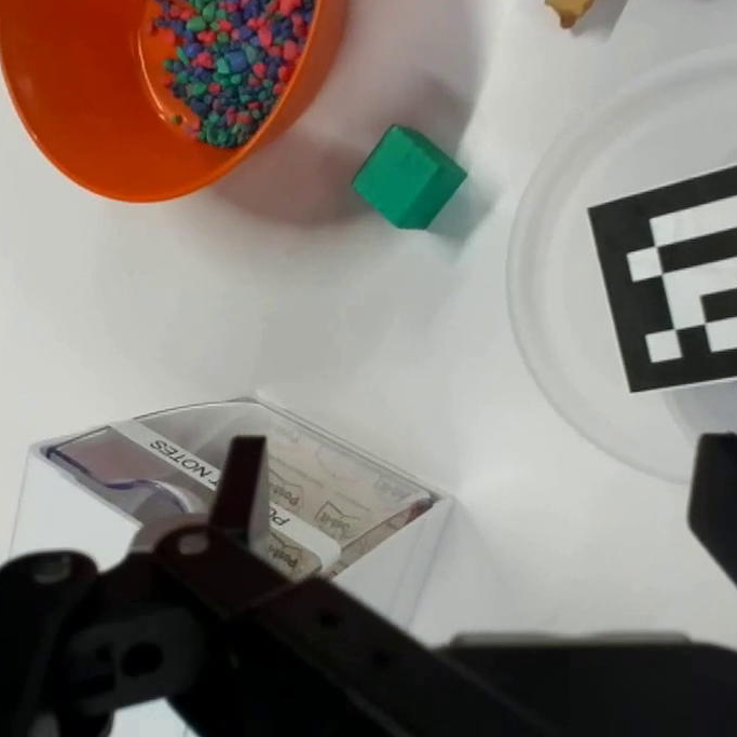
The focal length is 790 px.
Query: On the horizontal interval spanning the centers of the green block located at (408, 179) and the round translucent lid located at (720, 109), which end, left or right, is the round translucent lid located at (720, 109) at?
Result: right
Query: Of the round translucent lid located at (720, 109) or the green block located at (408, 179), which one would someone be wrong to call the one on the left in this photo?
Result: the round translucent lid
